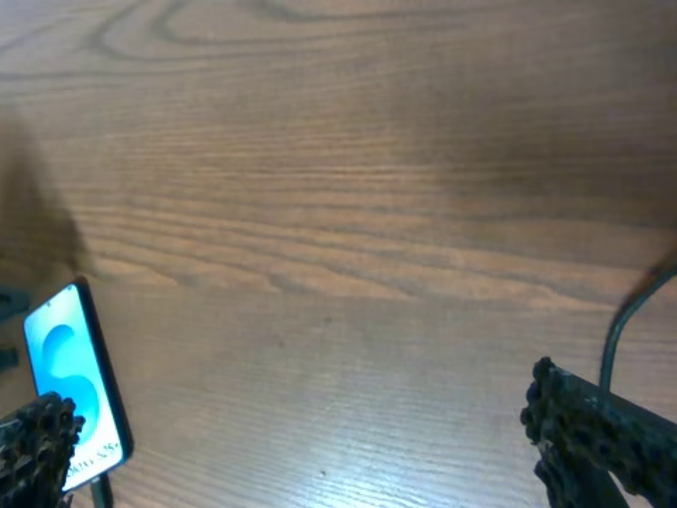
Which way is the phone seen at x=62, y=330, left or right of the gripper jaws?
Should be left.
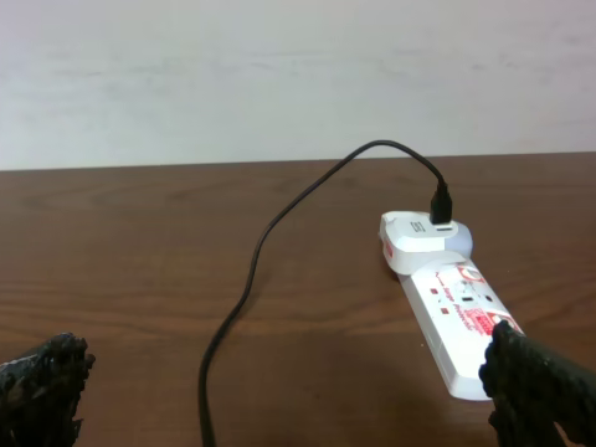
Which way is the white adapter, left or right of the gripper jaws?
Should be right.
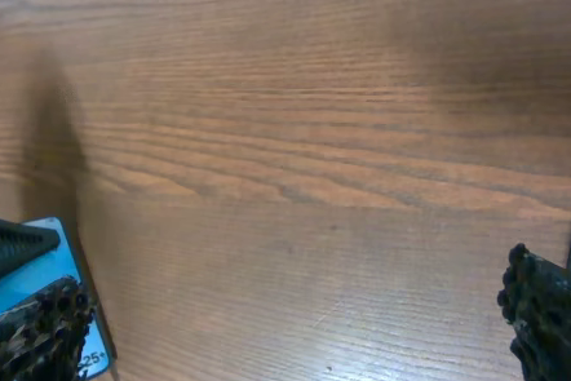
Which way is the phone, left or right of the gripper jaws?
Should be left.
